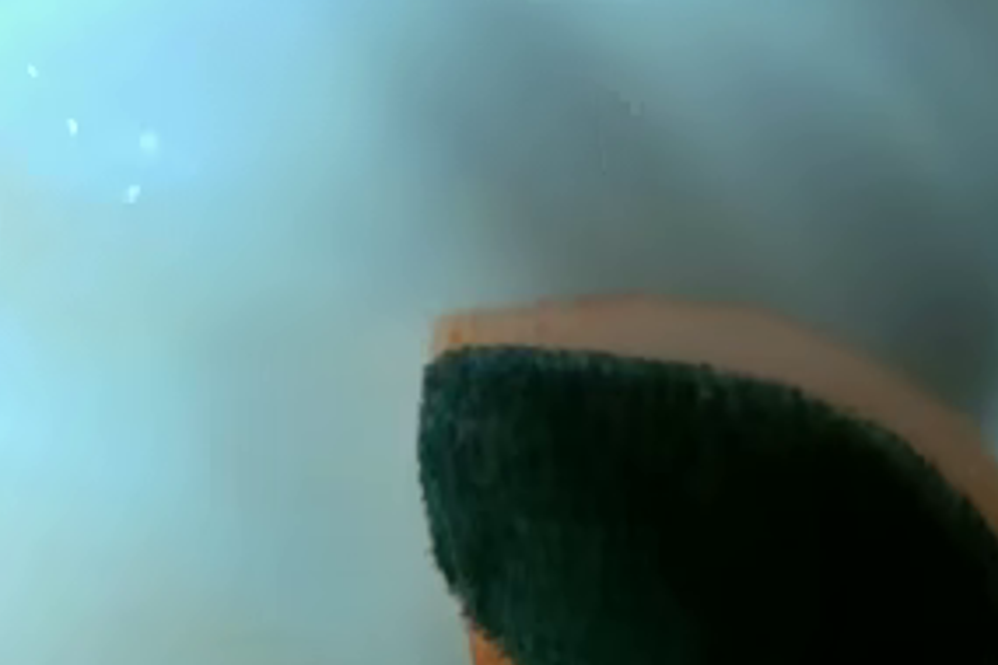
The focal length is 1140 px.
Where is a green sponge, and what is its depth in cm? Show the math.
Location: (740, 586)
Edges: (499, 645), (868, 423)
Size in the image = √((868 − 499)² + (645 − 423)²) = 431 px
Actual size ≈ 2.9 cm
Depth = focal length × actual size / size in the image = 1140 × 2.9 / 431 = 7.7 cm
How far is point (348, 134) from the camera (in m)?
0.09
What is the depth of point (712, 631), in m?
0.07
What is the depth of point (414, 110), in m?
0.09
